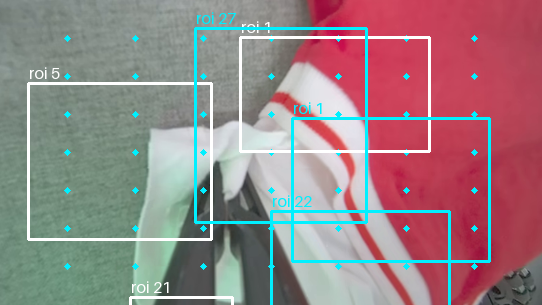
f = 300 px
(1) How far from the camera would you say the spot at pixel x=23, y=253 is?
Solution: 8.9 centimetres.
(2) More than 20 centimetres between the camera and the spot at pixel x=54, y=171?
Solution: No.
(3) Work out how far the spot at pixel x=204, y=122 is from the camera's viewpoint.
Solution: 10.0 centimetres.
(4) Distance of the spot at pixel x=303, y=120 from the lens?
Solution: 10.4 centimetres.
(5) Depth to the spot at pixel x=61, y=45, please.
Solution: 7.7 centimetres.
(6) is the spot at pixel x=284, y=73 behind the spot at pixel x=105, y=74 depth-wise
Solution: Yes.
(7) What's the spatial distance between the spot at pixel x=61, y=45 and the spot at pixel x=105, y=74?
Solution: 1.5 centimetres.
